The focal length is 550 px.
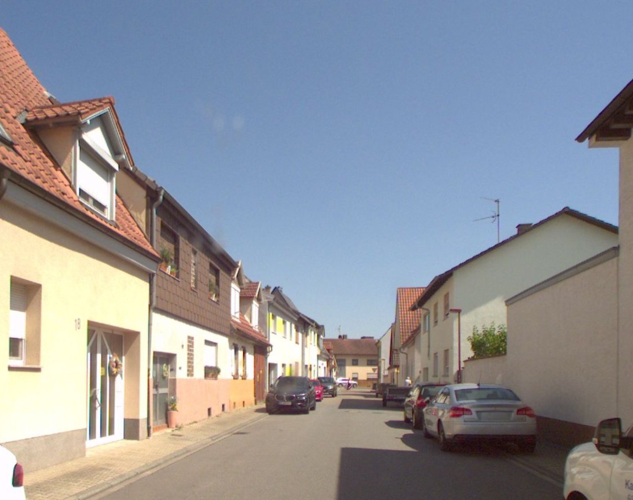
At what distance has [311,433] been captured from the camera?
14810 millimetres

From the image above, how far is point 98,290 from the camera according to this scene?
10.0m

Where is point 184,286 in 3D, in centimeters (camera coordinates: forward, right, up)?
(1578, -387, -96)

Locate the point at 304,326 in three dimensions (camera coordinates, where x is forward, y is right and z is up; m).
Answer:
(47.95, -1.29, -6.33)

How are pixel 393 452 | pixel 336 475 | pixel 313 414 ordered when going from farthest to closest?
pixel 313 414, pixel 393 452, pixel 336 475

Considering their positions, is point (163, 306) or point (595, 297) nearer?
point (595, 297)

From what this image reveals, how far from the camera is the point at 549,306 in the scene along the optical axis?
49.8ft

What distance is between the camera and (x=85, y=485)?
6732 millimetres

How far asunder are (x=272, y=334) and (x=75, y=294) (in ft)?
81.1

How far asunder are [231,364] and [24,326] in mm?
15059

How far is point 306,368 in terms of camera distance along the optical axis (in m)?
50.1

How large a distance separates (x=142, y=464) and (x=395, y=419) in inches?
555

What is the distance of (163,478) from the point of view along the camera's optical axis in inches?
301

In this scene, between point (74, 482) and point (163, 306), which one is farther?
point (163, 306)

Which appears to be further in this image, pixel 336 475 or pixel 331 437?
pixel 331 437

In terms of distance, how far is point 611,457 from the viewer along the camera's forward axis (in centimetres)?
412

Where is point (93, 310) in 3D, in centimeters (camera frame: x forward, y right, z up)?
(972, -417, -101)

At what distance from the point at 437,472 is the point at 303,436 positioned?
521cm

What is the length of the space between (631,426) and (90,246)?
28.2ft

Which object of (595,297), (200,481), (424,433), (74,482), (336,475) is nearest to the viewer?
(74,482)

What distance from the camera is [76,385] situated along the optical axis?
28.9 ft

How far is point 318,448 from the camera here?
37.9ft

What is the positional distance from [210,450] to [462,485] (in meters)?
5.17
